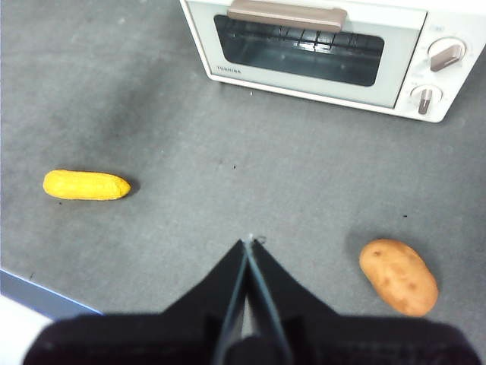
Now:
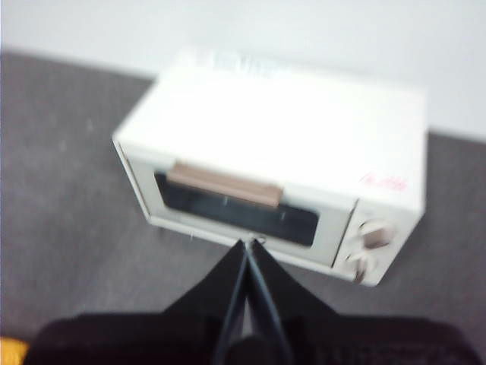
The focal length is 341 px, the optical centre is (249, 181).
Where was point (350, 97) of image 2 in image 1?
out of view
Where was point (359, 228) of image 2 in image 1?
[427, 51]
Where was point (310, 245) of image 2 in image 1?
[373, 81]
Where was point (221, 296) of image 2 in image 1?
on the gripper
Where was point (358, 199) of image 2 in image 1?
[427, 12]
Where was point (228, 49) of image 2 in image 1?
out of view
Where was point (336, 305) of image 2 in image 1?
[395, 146]
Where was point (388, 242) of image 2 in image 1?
[457, 60]
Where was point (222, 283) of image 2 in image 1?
on the gripper
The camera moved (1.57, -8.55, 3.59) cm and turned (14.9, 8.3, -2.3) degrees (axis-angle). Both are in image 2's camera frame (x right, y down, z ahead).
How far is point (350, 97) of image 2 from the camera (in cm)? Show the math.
Match in image 1: out of view, so can't triangulate
Depth ≈ 45.7 cm
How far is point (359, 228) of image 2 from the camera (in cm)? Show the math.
Match in image 1: (427, 51)
Lens distortion: small
Without the rotation = (427, 51) rotated by (-14.9, -8.3, 2.3) degrees = (363, 155)
Parallax in y = 155 - 228 = -73 px
Pixels from centre = 155 - 181 = -26 px
Depth = (focal length × move down - pixels from centre × move ahead) / parallax = (341 × (-8.55) - (-26) × 3.59) / (-73) = (-2915.55 - (-93.34)) / (-73) = -2822.21 / (-73) = 38.7 cm
